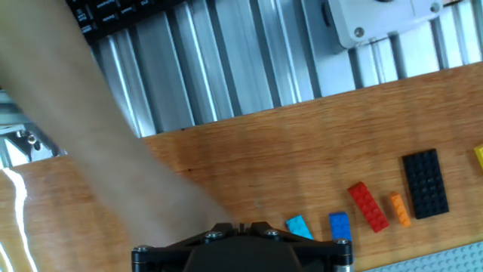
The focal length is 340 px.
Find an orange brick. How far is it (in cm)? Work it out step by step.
Position in the image: (397, 209)
Edges: (392, 191), (406, 226)
Size in the image = √((406 - 392)² + (226 - 191)²) = 38 px
Actual size ≈ 3.4 cm
Distance from the camera = focal length × actual size / size in the image = 340 × 3.4 / 38 = 30.4 cm
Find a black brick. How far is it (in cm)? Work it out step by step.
Position in the image: (425, 183)
Edges: (418, 152), (432, 215)
Size in the image = √((432 - 418)² + (215 - 152)²) = 65 px
Actual size ≈ 6.3 cm
Distance from the camera = focal length × actual size / size in the image = 340 × 6.3 / 65 = 33.0 cm
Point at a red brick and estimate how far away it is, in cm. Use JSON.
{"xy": [368, 205], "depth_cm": 32.7}
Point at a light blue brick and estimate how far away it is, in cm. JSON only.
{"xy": [300, 226], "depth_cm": 33.6}
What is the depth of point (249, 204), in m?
0.342
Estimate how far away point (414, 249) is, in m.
0.339
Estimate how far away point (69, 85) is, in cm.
24.0
